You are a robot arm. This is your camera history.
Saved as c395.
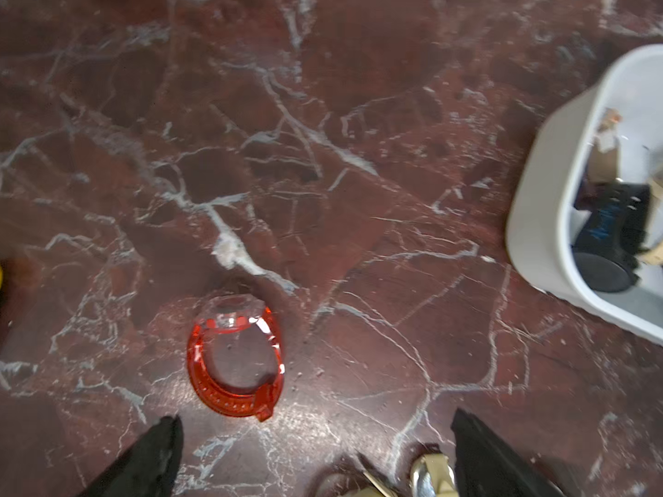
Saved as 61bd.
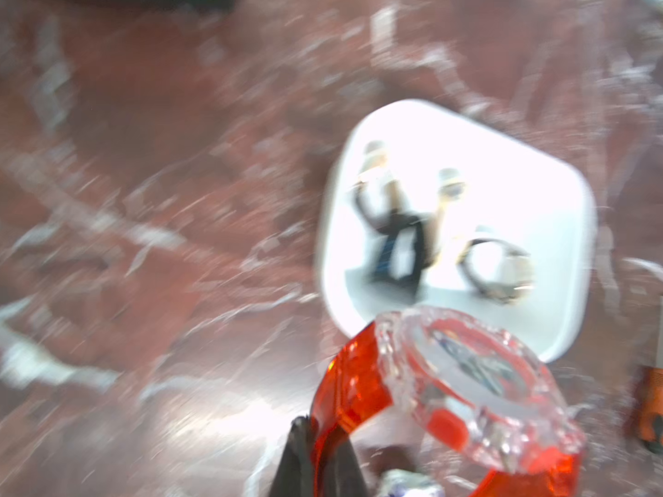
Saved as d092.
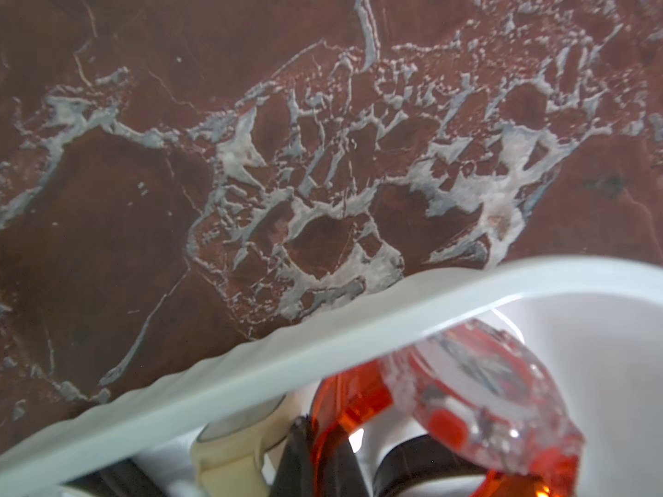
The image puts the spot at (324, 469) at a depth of 75mm.
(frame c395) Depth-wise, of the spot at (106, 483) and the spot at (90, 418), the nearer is the spot at (106, 483).
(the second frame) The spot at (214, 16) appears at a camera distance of 237mm.
